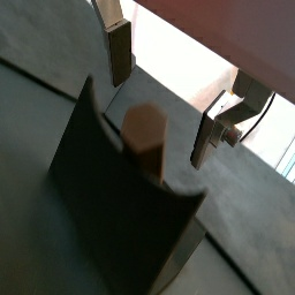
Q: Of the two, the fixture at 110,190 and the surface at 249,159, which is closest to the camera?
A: The fixture at 110,190, by the look of it.
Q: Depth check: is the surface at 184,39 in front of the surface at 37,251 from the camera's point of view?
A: no
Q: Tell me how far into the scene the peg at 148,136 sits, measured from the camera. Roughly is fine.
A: Its depth is about 12 cm.
